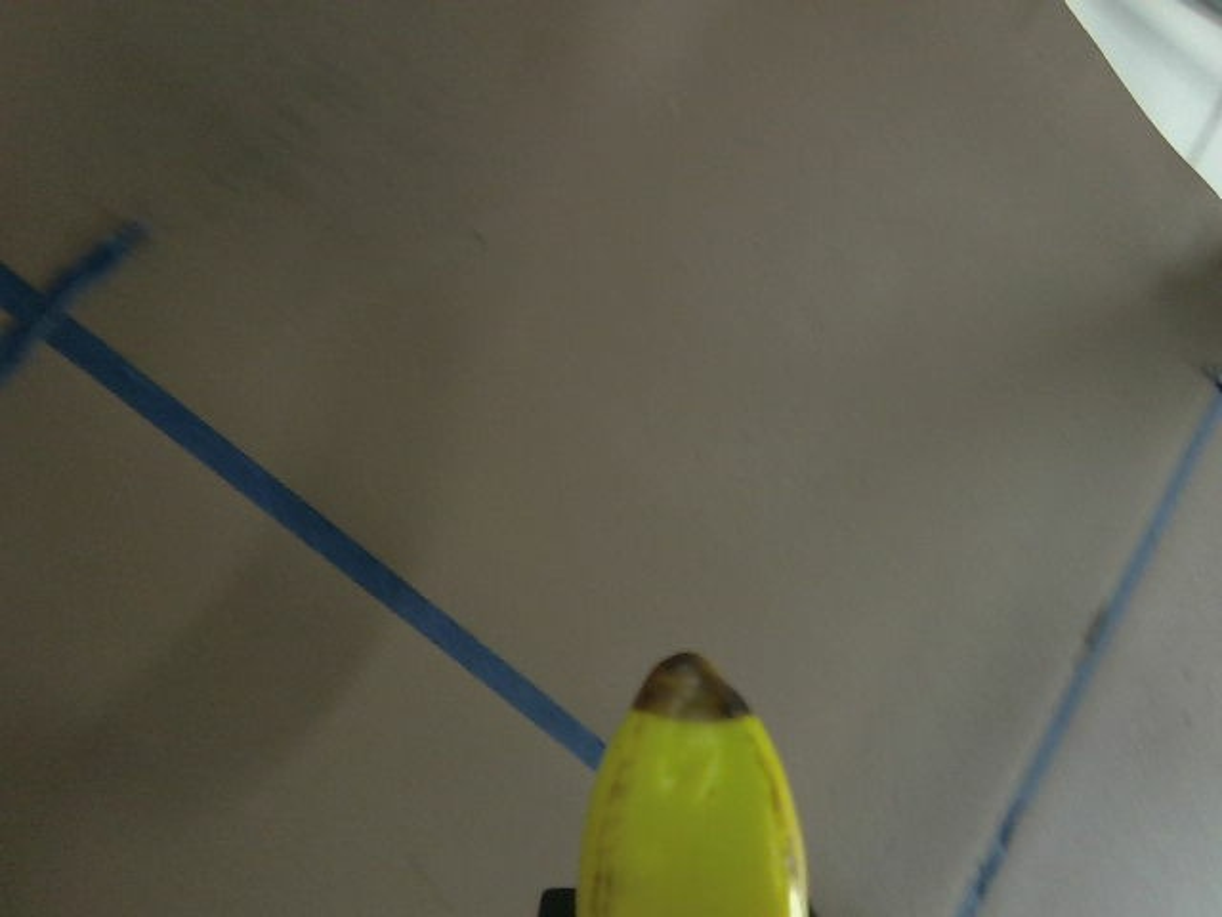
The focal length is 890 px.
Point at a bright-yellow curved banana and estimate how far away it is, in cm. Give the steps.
Pixel: (694, 835)
Edges: (596, 785), (787, 785)
Apparent span = 787 - 596 = 191 px
True span ≈ 2.8 cm
Depth = focal length × true span / apparent span = 890 × 2.8 / 191 = 13.0 cm
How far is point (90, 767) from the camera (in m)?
0.258
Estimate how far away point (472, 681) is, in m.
0.302
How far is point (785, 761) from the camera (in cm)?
34.8
